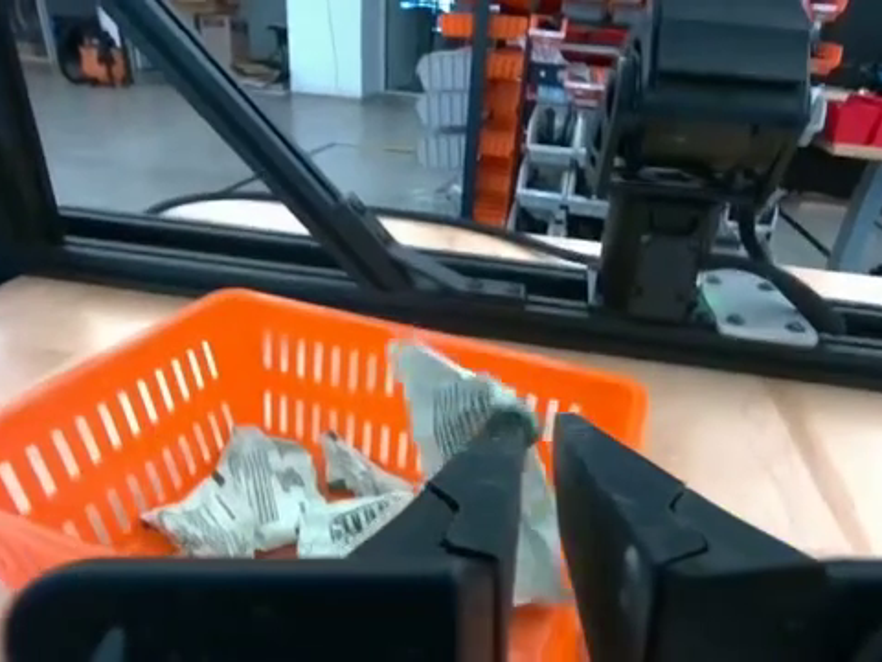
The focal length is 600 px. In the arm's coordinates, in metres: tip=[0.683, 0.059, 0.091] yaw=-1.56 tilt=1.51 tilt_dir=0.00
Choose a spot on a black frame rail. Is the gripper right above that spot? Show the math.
Black frame rail: at (434, 293)
Where the gripper would land: below the image
Offset right in the image ≈ -0.030 m
Offset up in the image ≈ 0.201 m
Image right, in the arm's axes = (cos(yaw), sin(yaw)) = (cos(-1.56), sin(-1.56)) = (0.011, -1.000)
Image up, in the arm's axes = (-sin(yaw), cos(yaw)) = (1.000, 0.011)
Move = offset right * image right + offset up * image up = -0.030 * (0.011, -1.000) + 0.201 * (1.000, 0.011) = (0.201, 0.032) m
Target = tip + move = (0.683, 0.059) + (0.201, 0.032) = (0.884, 0.091) m
Distance to move = sqrt(0.201^2 + 0.032^2) = 0.204 m
Lined up (within 0.02 m)? 0.204 >= 0.02, so no
